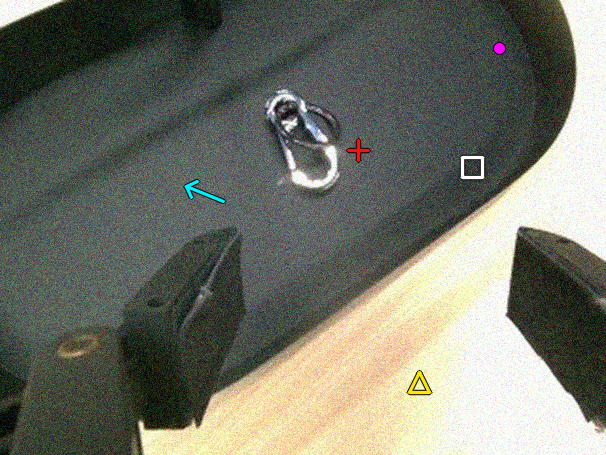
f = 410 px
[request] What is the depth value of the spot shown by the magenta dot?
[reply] Approximately 21.5 centimetres.
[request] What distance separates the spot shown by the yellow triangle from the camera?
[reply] Approximately 18.0 centimetres.
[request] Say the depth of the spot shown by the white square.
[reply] Approximately 20.0 centimetres.
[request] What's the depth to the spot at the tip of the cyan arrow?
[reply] Approximately 18.3 centimetres.
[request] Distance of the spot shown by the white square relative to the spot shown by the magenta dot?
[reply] Approximately 7.2 centimetres.
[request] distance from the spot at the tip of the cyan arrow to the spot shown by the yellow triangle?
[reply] Approximately 13.4 centimetres.
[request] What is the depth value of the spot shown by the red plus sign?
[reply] Approximately 19.5 centimetres.
